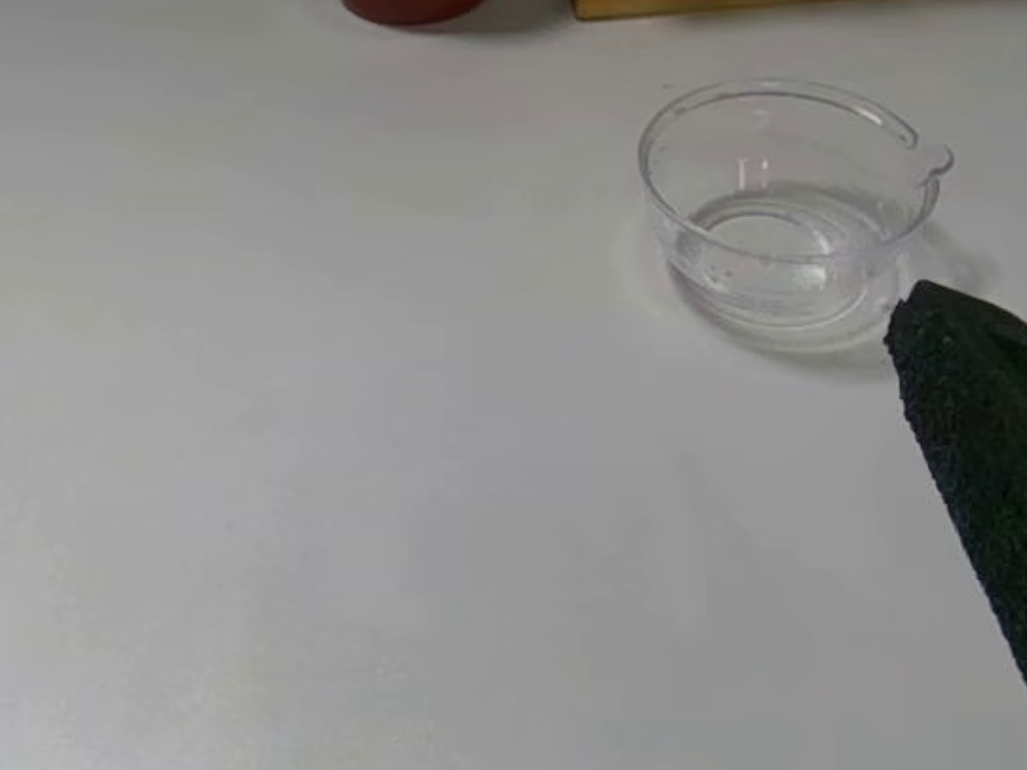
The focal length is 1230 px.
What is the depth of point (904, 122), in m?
0.41
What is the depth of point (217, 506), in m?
0.35
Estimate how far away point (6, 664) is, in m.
0.32
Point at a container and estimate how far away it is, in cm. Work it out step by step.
Location: (792, 175)
Edges: (641, 142), (899, 260)
Size in pixels = √((899 − 641)² + (260 − 142)²) = 284 px
True size ≈ 9.1 cm
Depth = focal length × true size / size in pixels = 1230 × 9.1 / 284 = 39.4 cm
